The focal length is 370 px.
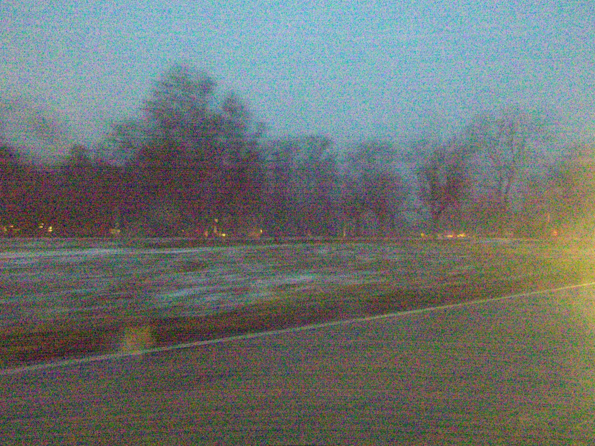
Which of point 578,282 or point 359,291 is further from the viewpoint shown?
point 578,282

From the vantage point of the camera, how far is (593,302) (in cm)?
715

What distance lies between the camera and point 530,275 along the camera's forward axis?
10.6 metres

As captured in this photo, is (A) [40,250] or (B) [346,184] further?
(B) [346,184]

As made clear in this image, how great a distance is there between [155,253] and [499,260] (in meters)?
13.0

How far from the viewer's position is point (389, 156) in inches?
1266

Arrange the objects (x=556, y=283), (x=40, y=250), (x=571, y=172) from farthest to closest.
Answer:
(x=571, y=172), (x=40, y=250), (x=556, y=283)

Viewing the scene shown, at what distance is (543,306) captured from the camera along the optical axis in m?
6.78

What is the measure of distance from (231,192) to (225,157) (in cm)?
376

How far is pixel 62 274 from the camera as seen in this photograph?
365 inches

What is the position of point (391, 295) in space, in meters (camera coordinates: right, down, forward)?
(1.89, 1.39, 7.31)

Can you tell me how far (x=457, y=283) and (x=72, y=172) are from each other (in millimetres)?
79814

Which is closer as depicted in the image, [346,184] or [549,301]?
[549,301]

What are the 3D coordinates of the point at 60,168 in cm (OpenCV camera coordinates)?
(-4567, -1003, 7102)

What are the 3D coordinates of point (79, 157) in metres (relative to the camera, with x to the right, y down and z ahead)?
(-42.32, -12.31, 71.50)

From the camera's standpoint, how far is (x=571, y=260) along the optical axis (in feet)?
45.7

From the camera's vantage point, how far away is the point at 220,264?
11317 mm

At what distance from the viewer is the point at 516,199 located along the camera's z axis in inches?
1864

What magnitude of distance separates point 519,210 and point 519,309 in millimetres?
45468

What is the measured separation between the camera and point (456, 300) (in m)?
7.17

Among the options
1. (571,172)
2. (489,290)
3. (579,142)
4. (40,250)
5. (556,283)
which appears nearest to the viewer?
(489,290)

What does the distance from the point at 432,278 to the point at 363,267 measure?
7.78ft

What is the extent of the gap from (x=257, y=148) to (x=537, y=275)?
20096mm
